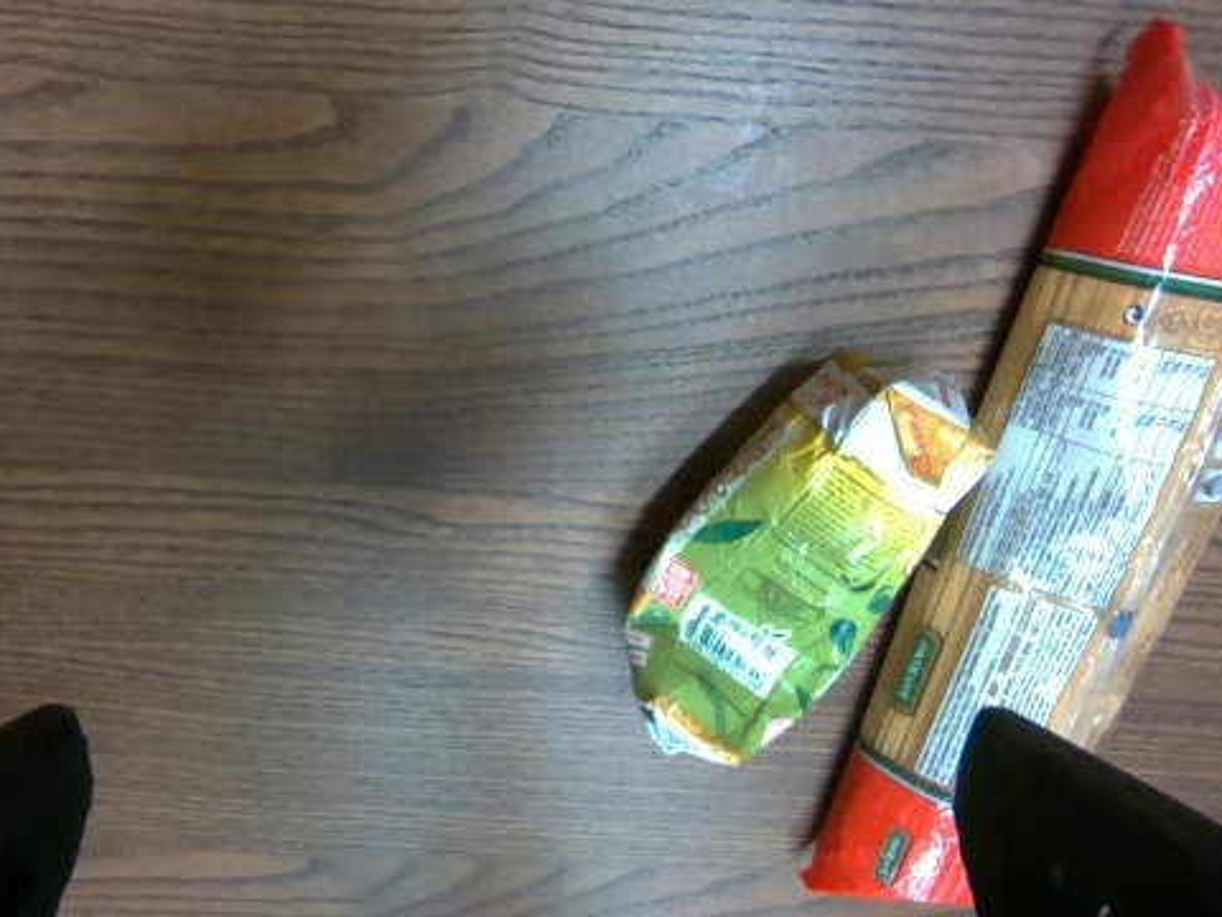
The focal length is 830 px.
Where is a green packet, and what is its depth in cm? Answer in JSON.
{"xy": [798, 543], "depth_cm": 24.4}
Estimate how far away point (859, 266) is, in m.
0.261
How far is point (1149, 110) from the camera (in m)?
0.225
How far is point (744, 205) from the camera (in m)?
0.255
